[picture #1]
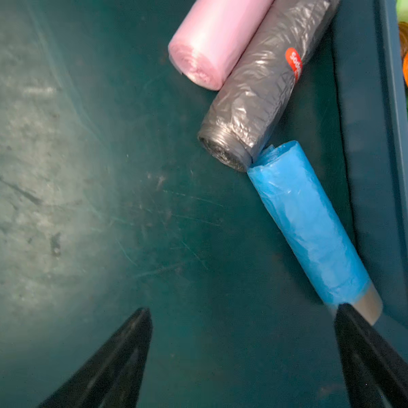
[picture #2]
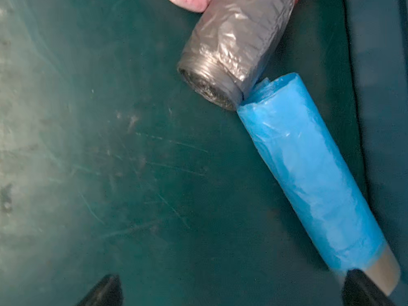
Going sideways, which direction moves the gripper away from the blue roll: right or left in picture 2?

left

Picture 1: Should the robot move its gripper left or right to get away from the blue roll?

left

